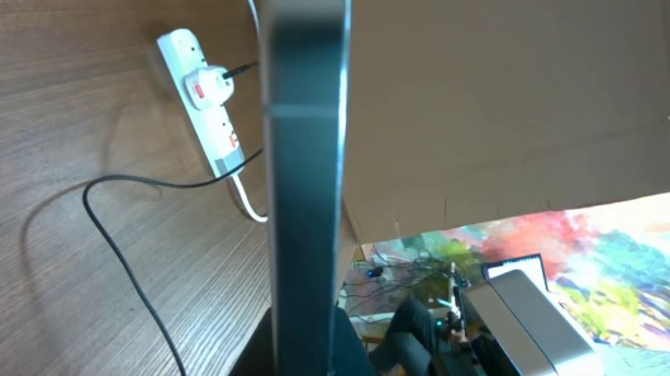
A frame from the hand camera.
Q: How much extra depth does pixel <429, 305> have over pixel <81, 98>?
A: 416.6cm
B: 191.6cm
C: 88.1cm
D: 905.8cm
A: B
Q: How much extra depth does pixel <543, 52> have over pixel <61, 169>?
A: 42.0cm
B: 29.4cm
A: A
Q: How much extra depth does pixel <594, 304> have over pixel <82, 332>?
A: 56.4cm
B: 146.4cm
C: 235.7cm
D: 90.9cm
A: C
